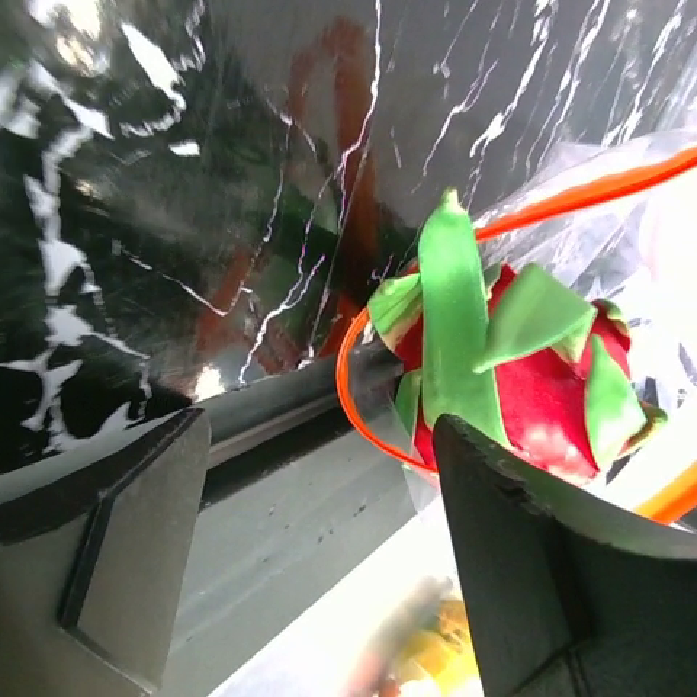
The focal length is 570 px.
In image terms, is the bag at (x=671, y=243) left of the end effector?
no
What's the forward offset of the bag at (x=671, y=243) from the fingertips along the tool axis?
8.3 centimetres
